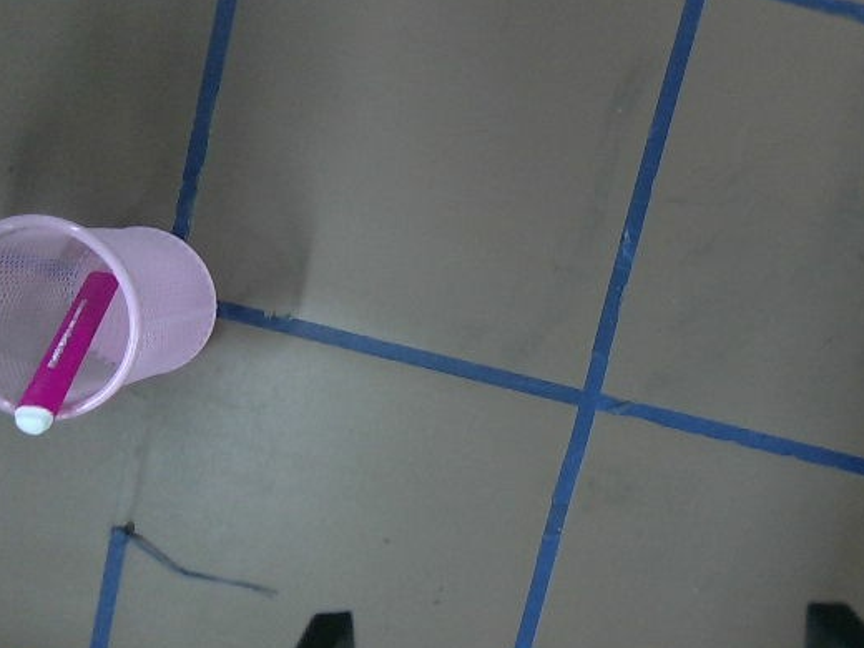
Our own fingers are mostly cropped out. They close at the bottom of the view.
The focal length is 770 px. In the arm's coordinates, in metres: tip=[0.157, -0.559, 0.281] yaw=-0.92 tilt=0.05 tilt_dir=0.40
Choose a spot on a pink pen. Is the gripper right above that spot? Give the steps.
Pink pen: at (37, 411)
Where the gripper would land: (538, 422)
Offset right in the image ≈ -0.215 m
Offset up in the image ≈ 0.028 m
Image right, in the arm's axes = (cos(yaw), sin(yaw)) = (cos(-0.92), sin(-0.92)) = (0.606, -0.796)
Image up, in the arm's axes = (-sin(yaw), cos(yaw)) = (0.796, 0.606)
Move = offset right × image right + offset up × image up = -0.215 × (0.606, -0.796) + 0.028 × (0.796, 0.606) = (-0.108, 0.188) m
Target = tip + move = (0.157, -0.559) + (-0.108, 0.188) = (0.049, -0.371) m
Distance to move = √((-0.108)² + 0.188²) = 0.217 m
Lined up (within 0.02 m)? 0.217 ≥ 0.02, so no
